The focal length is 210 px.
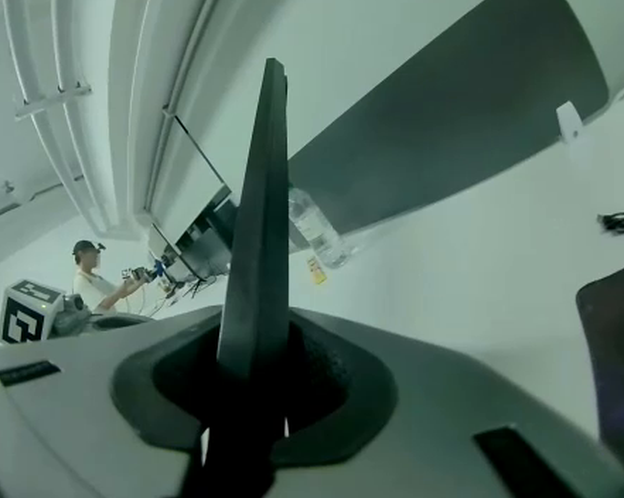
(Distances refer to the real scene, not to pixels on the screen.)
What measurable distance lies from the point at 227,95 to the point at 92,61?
959 millimetres

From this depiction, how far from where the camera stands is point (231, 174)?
1.029 m

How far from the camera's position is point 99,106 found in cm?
75.6

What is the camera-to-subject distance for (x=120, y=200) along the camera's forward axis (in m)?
1.867

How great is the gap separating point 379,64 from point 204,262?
1248 millimetres

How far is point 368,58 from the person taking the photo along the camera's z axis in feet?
1.496

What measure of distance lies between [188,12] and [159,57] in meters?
0.253

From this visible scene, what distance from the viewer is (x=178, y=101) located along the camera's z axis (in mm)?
846

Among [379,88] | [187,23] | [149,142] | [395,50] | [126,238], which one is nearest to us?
[379,88]

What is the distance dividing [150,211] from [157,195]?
1.983 feet

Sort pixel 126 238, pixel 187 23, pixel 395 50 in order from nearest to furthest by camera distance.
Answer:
pixel 395 50 < pixel 187 23 < pixel 126 238

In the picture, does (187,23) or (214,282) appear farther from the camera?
(214,282)

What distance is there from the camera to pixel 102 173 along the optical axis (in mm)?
1531

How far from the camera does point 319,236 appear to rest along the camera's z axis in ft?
1.458

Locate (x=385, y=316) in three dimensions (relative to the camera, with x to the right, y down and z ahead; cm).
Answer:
(9.8, 9.0, 28.9)

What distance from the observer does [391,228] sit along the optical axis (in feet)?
1.492

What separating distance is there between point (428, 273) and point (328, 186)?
28.6cm

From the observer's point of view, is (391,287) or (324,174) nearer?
(391,287)

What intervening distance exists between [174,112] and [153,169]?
75.9 centimetres

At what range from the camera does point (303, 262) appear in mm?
617

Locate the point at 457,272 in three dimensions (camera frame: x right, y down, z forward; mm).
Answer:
(184, 35, 260)

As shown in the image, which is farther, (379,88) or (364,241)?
(364,241)

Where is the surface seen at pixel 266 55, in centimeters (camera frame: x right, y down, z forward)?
(-13.0, -66.9, 54.4)
